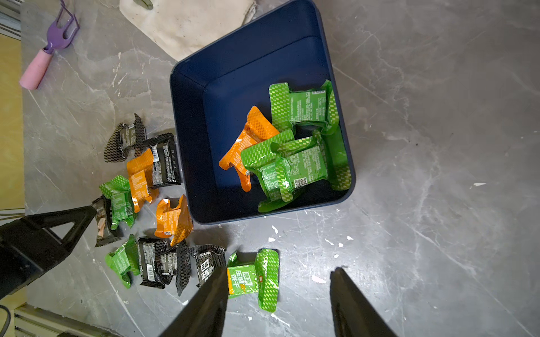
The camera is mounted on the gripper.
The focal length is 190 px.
is the storage box at pixel (233, 73) left of the jaws
Answer: yes
How far forward is the storage box at pixel (233, 73), measured from the fingertips along where the gripper points (centimetres)? Number only.
Answer: 23.4
